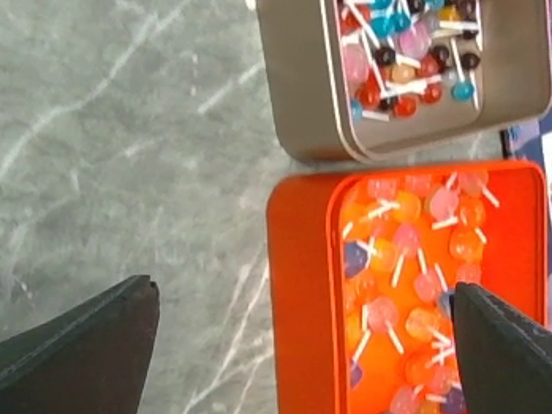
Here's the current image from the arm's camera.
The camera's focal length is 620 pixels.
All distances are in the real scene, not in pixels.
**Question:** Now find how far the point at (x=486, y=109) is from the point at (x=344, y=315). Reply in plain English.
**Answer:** Measured point to point, the point at (x=344, y=315) and the point at (x=486, y=109) are 21.4cm apart.

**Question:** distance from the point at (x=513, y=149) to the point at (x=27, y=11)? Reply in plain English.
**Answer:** The straight-line distance between the point at (x=513, y=149) and the point at (x=27, y=11) is 33.8cm.

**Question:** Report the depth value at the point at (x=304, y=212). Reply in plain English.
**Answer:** Relative to the camera, the point at (x=304, y=212) sits at a depth of 31.6cm.

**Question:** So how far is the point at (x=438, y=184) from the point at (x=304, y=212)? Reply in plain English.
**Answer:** The point at (x=438, y=184) and the point at (x=304, y=212) sit about 12.7cm from each other.

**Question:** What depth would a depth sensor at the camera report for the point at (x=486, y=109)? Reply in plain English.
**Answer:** The point at (x=486, y=109) lies at roughly 43.3cm from the camera.

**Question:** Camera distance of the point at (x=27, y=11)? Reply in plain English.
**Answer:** The point at (x=27, y=11) has a depth from the camera of 26.9cm.

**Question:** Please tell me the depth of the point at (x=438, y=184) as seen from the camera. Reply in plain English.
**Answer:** The camera depth at the point at (x=438, y=184) is 40.1cm.

